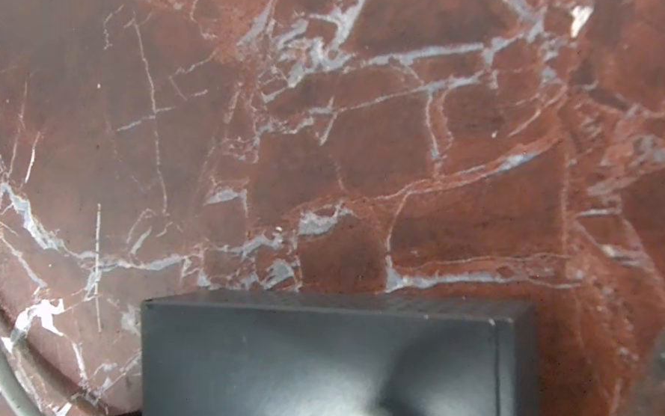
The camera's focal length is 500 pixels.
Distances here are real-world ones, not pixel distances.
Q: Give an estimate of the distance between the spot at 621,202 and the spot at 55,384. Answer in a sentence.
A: The distance of the spot at 621,202 from the spot at 55,384 is about 20.9 cm.
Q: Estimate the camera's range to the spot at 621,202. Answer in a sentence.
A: The distance from the camera to the spot at 621,202 is 10.4 cm.
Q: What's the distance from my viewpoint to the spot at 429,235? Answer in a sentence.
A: Relative to the camera, the spot at 429,235 sits at a depth of 12.9 cm.
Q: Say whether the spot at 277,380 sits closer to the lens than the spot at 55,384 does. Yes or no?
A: yes
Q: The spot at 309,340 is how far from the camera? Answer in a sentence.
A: The distance from the camera to the spot at 309,340 is 11.7 cm.
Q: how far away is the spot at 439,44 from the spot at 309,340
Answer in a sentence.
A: The spot at 309,340 and the spot at 439,44 are 7.6 cm apart.
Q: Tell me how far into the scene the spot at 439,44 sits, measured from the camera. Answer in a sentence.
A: The spot at 439,44 lies at roughly 12.8 cm from the camera.
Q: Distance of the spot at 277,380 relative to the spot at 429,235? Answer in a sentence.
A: Going straight from the spot at 429,235 to the spot at 277,380 covers 4.9 cm.
